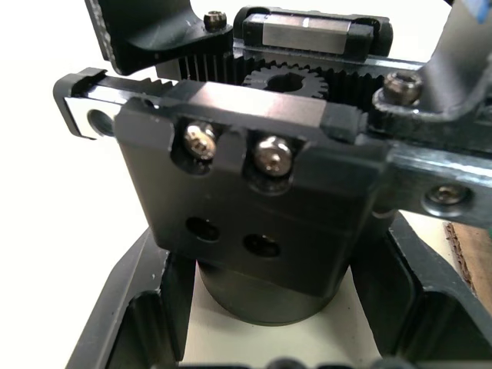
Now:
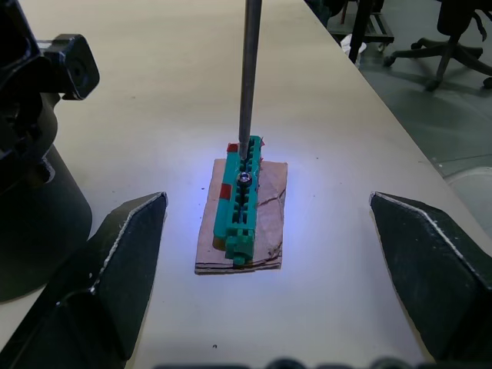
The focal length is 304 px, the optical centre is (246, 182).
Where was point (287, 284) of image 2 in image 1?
out of view
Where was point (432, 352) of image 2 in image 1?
on the gripper
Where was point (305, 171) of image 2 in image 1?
out of view
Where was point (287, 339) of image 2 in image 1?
out of view
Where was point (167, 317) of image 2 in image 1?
out of view
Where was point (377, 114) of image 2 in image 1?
out of view
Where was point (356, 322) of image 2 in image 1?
out of view
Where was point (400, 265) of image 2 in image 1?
on the gripper
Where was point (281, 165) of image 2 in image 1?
out of view
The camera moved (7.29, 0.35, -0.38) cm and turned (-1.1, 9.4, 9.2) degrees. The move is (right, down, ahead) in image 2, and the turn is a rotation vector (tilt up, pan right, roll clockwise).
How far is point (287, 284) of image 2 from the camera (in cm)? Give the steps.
Match in image 1: out of view, so can't triangulate
Estimated depth ≈ 8.9 cm
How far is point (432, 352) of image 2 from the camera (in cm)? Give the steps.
Match in image 1: it moves with the camera, so can't triangulate
Estimated depth ≈ 6.7 cm
